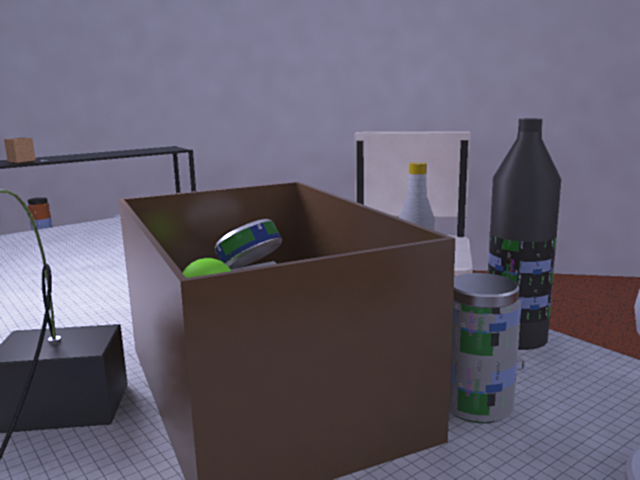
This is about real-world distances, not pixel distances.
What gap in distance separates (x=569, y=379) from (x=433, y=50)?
260.0 cm

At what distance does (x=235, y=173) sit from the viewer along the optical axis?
345.0cm

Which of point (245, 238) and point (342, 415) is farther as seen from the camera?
point (245, 238)

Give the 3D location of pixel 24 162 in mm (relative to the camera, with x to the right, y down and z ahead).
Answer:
(-978, -257, 1976)

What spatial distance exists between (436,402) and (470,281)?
138mm

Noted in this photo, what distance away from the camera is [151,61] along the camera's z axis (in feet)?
11.081

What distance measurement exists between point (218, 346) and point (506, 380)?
0.328m

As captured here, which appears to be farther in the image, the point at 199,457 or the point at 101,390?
the point at 101,390

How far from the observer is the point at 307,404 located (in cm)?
53.5

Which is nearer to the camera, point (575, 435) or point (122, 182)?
point (575, 435)

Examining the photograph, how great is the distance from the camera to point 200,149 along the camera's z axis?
11.336 feet

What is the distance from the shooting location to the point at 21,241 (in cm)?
146.0

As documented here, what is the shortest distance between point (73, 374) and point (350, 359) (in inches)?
12.34

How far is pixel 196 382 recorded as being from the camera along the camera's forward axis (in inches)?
19.07

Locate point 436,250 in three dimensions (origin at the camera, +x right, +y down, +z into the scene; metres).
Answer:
(0.109, 0.010, 0.557)

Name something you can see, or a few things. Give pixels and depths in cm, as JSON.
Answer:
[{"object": "jar", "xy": [484, 347], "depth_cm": 62.4}]

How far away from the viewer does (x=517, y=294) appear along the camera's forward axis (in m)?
0.628

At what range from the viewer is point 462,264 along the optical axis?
1.915 m
